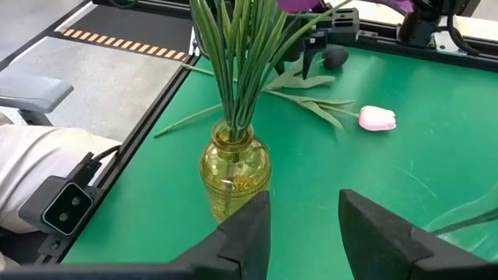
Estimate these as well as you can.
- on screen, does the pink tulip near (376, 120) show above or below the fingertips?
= Above.
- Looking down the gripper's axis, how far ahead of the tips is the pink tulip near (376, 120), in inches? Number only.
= 12.0
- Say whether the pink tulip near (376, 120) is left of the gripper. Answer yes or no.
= No.
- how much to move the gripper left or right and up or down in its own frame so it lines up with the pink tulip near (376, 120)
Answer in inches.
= right 5.4, then down 1.5
